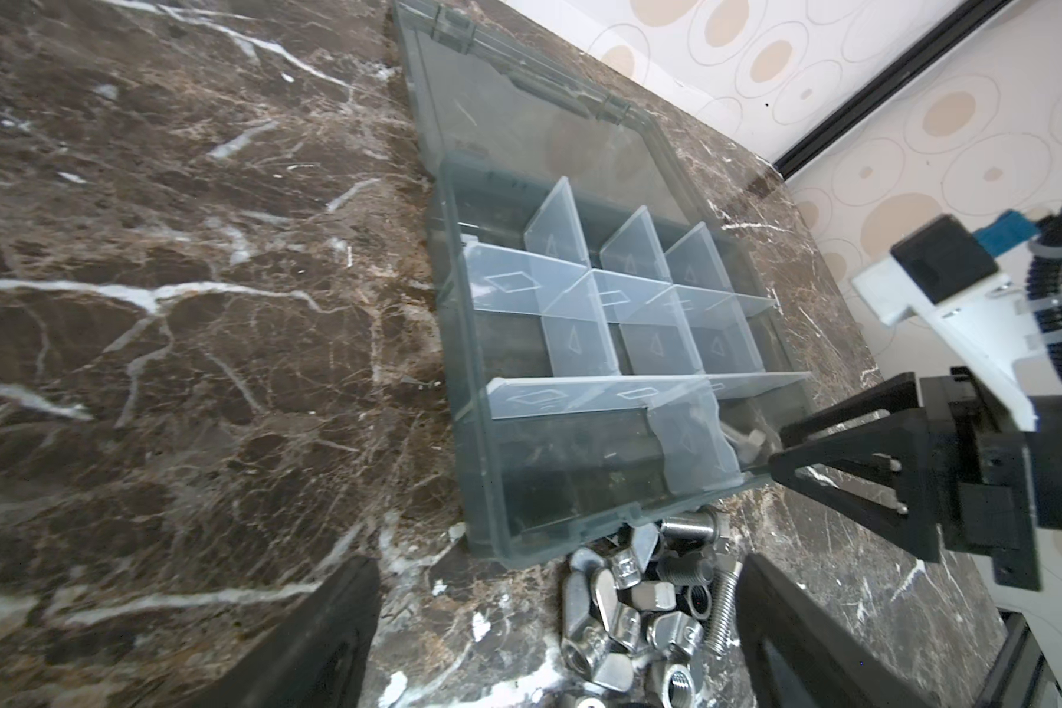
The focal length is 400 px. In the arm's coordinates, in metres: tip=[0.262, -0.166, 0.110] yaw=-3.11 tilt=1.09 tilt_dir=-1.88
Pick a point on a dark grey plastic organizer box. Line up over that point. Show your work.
Dark grey plastic organizer box: at (616, 443)
Going straight down, the gripper lands at: (418, 592)
Offset right in the picture ≈ 0.117 m
Offset up in the picture ≈ 0.080 m
Picture right, in the arm's axes = (cos(yaw), sin(yaw)) = (cos(-3.11), sin(-3.11)) = (-1.000, -0.032)
Picture up, in the arm's axes = (-sin(yaw), cos(yaw)) = (0.032, -1.000)
Move = offset right × picture right + offset up × picture up = 0.117 × (-1.000, -0.032) + 0.080 × (0.032, -1.000) = (-0.114, -0.084) m
Goal = tip + move = (0.262, -0.166) + (-0.114, -0.084) = (0.148, -0.250) m
Length of the move = √((-0.114)² + (-0.084)²) = 0.142 m
Lined up before moving (within 0.02 m)? 0.142 ≥ 0.02, so no
